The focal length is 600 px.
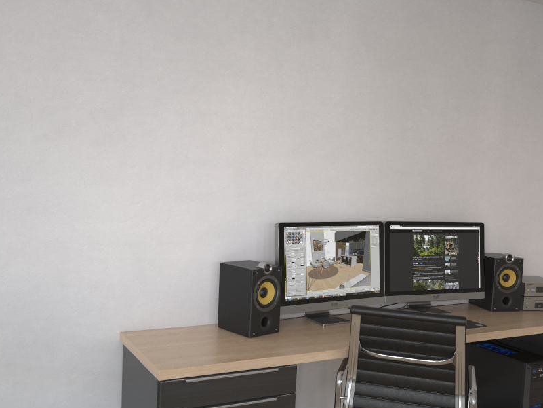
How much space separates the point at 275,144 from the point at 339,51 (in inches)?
25.4

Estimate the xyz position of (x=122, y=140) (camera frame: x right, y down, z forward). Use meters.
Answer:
(-0.69, -0.29, 2.77)

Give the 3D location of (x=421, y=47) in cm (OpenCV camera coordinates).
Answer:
(88, -91, 358)

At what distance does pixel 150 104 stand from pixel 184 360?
1.19m

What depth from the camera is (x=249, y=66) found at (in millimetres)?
3054

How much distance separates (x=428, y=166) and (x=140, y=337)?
199 cm

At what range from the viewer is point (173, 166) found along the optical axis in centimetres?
289

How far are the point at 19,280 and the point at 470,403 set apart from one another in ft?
6.51

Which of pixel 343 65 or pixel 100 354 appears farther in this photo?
pixel 343 65

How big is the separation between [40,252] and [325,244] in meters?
1.42

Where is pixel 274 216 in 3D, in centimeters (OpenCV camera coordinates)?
(2, 7, 318)

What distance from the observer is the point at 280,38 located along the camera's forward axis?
313 centimetres

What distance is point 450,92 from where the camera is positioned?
3.71 meters

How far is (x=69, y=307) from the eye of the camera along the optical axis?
270cm

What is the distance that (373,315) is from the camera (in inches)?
97.3

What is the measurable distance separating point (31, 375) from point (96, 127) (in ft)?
3.75

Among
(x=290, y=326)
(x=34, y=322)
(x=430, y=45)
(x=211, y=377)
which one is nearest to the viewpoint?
(x=211, y=377)

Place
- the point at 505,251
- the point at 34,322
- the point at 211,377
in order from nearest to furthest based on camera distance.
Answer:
the point at 211,377 → the point at 34,322 → the point at 505,251

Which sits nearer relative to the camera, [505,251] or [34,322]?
[34,322]

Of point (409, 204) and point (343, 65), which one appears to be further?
point (409, 204)

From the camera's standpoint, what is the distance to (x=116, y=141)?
9.04 feet

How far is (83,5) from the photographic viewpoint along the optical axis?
265 centimetres

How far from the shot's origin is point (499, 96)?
391 centimetres
